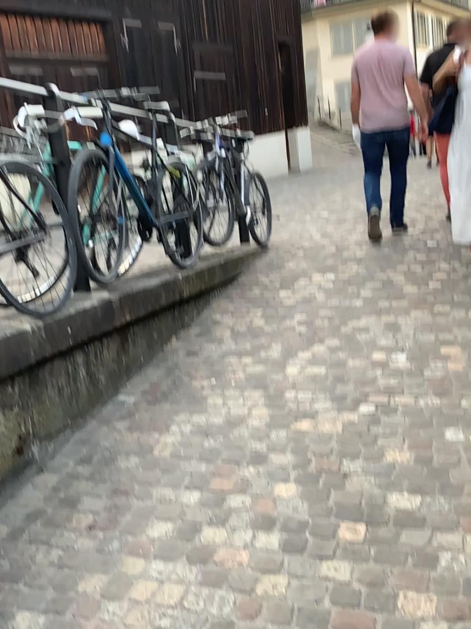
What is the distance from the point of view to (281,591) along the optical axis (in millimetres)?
2136

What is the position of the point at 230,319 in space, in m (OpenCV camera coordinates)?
(-0.03, 0.03, 4.55)

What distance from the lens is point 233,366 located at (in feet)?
12.5

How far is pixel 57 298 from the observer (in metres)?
3.18

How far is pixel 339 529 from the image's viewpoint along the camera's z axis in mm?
2375

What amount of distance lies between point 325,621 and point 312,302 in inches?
113

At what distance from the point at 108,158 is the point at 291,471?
1.99 m

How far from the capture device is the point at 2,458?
278 cm

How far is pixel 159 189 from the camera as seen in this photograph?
188 inches

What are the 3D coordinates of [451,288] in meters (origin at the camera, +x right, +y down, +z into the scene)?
(1.38, -0.17, 4.69)

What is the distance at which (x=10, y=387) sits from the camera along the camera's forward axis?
2.81m

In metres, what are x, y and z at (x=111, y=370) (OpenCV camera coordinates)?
(-0.63, 0.28, 3.68)

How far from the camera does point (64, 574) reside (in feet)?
7.57

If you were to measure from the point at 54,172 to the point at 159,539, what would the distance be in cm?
168

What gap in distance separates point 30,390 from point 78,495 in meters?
0.49

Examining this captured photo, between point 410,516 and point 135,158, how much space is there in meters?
2.76

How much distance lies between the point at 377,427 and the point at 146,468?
3.12ft

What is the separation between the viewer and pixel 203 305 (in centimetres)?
487
